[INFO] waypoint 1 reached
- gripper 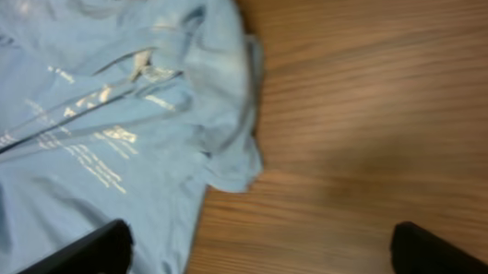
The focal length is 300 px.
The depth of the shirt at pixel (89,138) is 378mm.
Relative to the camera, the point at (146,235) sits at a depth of 349mm.
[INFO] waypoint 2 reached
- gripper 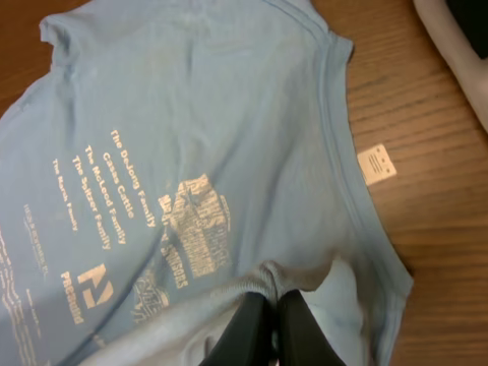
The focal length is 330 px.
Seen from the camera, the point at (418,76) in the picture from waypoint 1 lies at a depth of 239mm.
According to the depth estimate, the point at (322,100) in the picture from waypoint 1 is 270mm from the camera.
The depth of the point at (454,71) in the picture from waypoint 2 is 213mm.
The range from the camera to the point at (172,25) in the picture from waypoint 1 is 328mm.
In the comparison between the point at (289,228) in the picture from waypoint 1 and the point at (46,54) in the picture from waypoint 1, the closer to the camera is the point at (289,228) in the picture from waypoint 1.
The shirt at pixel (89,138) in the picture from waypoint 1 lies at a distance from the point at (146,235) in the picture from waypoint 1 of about 140mm.
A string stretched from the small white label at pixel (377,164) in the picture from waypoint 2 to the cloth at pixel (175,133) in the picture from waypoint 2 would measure 190mm.
